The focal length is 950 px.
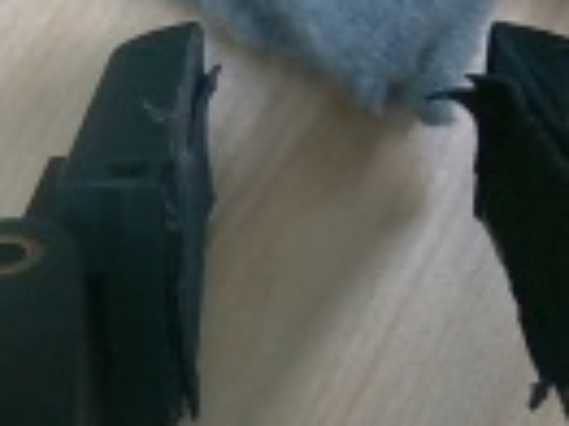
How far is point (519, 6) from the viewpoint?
12.0 centimetres

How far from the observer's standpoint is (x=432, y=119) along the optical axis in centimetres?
11.9

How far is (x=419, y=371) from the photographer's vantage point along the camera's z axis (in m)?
0.124

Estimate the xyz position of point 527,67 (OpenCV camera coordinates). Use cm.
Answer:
(2.4, -1.5, 9.3)

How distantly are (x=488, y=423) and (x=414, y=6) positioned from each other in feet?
0.184

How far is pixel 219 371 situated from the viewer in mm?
117

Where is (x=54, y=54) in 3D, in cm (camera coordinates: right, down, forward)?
(-2.7, -1.8, 10.8)

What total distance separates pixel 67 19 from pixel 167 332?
0.045 m

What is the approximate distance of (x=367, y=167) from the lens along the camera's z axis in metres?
0.118

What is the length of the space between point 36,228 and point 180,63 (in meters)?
0.023

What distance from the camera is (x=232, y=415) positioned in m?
0.119

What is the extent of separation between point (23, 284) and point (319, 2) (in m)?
0.052

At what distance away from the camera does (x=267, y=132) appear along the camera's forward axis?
0.115 meters

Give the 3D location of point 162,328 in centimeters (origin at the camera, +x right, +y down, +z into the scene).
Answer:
(-1.0, 0.9, 7.9)

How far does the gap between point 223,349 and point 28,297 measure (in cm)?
5.1

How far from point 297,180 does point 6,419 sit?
63mm

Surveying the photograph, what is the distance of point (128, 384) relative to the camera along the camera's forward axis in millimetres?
81

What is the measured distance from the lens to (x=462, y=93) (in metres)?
0.114
